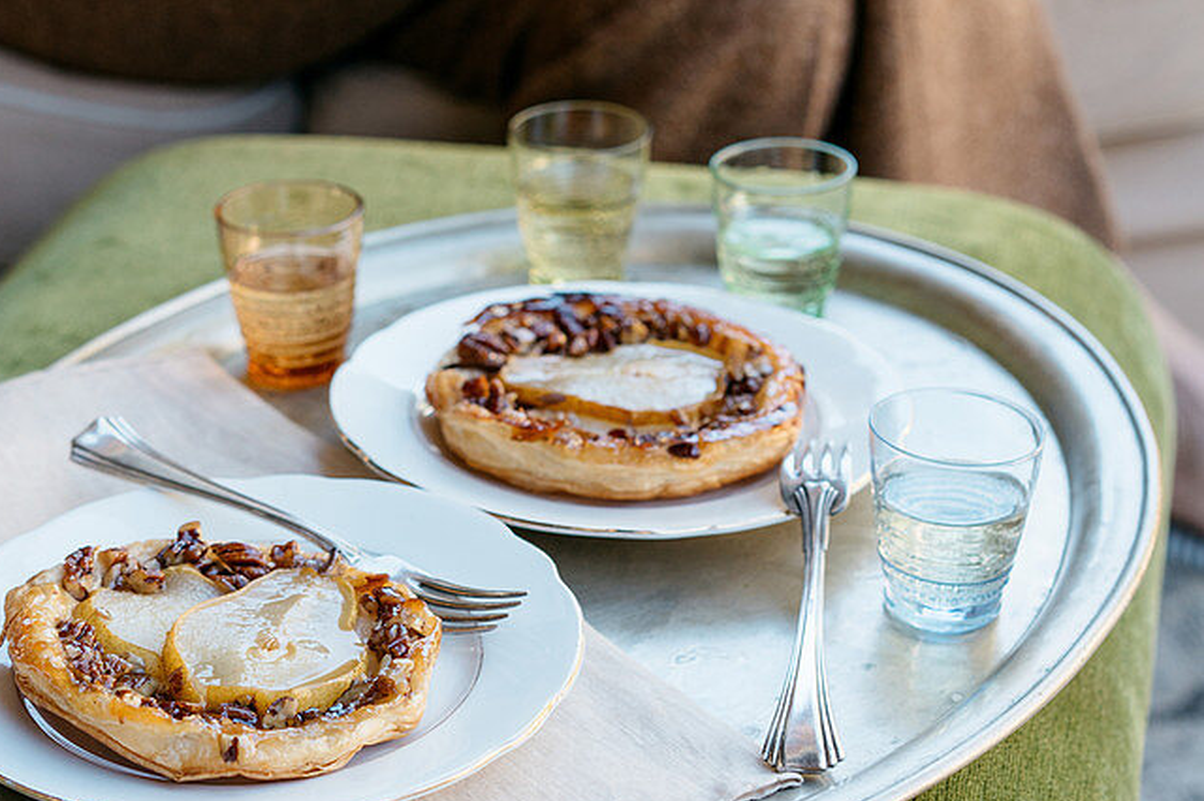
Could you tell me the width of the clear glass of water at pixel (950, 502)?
Around 0.047 m.
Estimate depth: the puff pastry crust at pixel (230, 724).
Around 0.813 m.
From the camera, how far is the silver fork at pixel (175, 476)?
Around 0.946 m.
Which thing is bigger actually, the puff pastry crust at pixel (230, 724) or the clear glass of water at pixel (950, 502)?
The puff pastry crust.
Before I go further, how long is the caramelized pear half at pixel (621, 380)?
Around 0.073 m.
